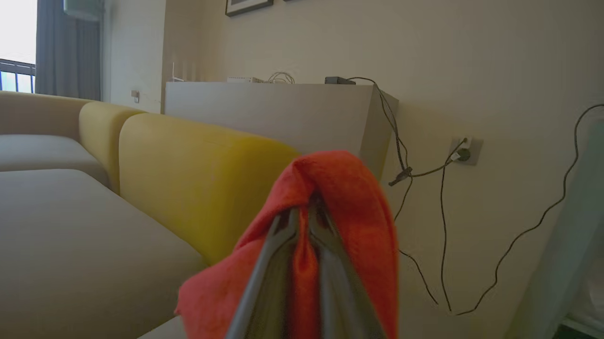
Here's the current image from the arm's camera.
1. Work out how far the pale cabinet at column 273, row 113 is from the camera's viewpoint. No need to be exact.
Around 0.96 m.
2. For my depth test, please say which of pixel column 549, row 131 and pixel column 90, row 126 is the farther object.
That would be pixel column 90, row 126.
